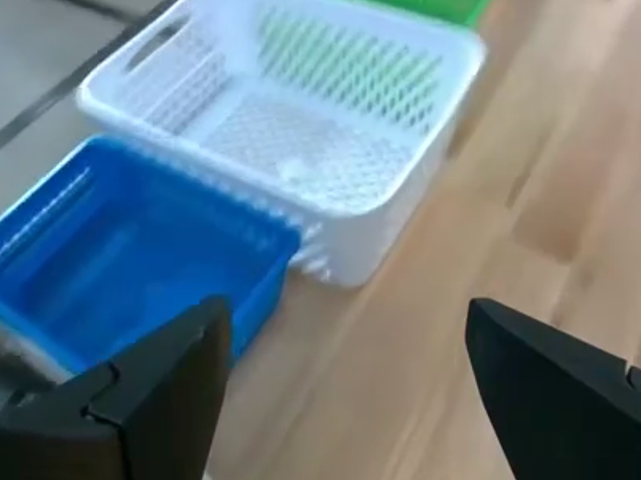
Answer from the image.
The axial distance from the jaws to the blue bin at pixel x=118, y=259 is 202 millimeters.
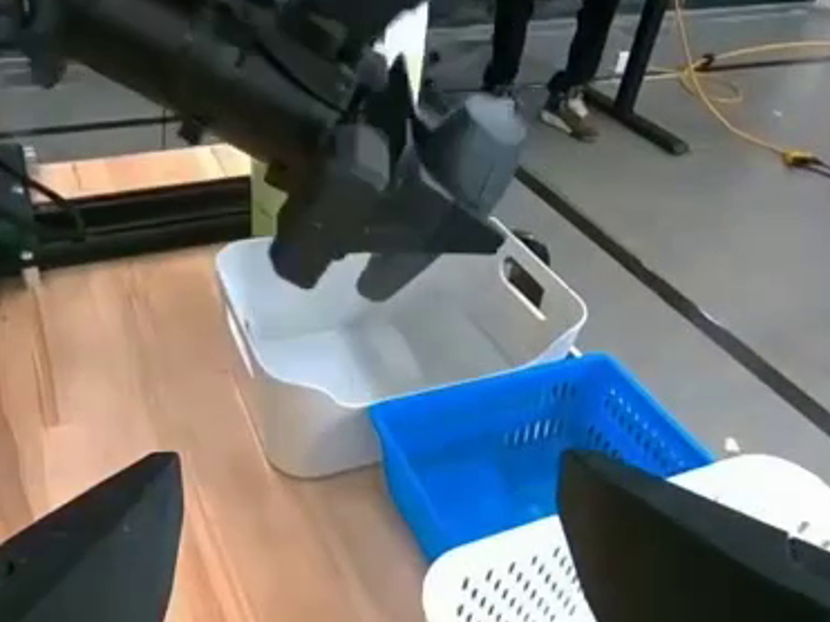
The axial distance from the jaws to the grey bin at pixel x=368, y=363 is 364 millimeters.
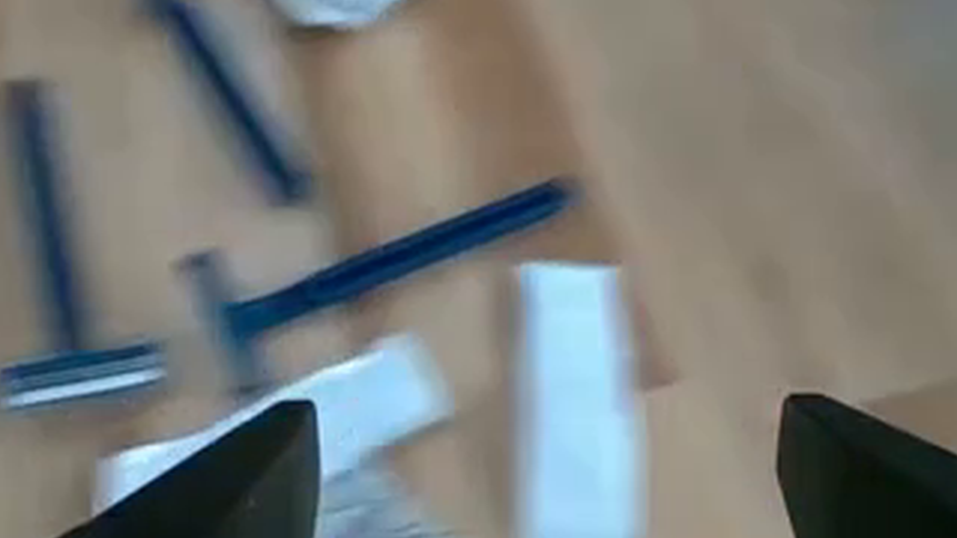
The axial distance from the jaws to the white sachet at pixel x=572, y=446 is 126 millimeters.
